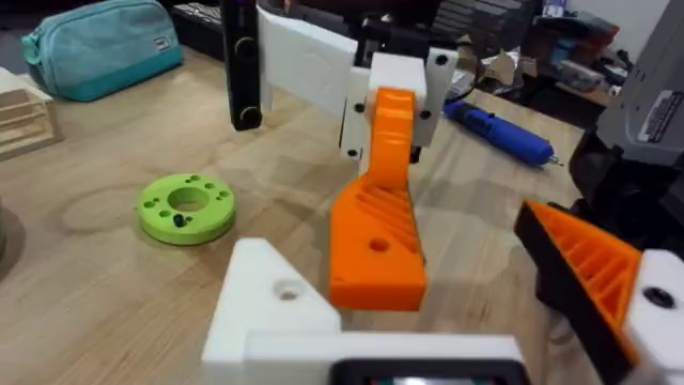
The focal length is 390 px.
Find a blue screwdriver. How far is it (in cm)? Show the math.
Location: (528, 148)
Endpoints: (498, 147), (509, 123)
Size in pixels = √((509 - 498)² + (147 - 123)²) = 26 px
True size ≈ 4.4 cm
Distance from the camera = focal length · true size / size in pixels = 390 · 4.4 / 26 = 66.0 cm
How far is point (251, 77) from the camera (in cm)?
34.0
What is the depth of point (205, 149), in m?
0.482
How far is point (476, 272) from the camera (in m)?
0.415
